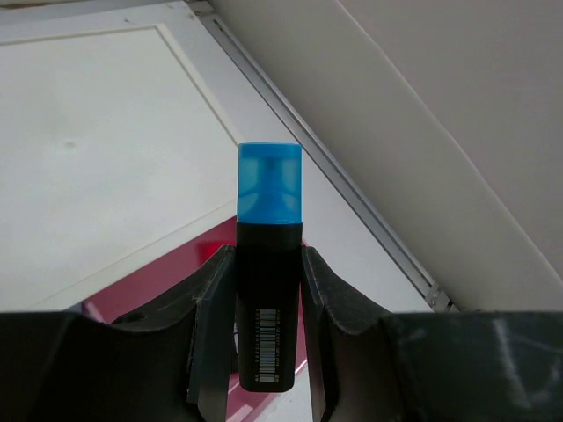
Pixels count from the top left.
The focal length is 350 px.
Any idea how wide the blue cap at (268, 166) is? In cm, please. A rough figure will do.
~2 cm.

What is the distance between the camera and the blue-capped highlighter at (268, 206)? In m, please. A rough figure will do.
~0.12 m.

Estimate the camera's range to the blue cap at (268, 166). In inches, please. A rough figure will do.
~5 in.

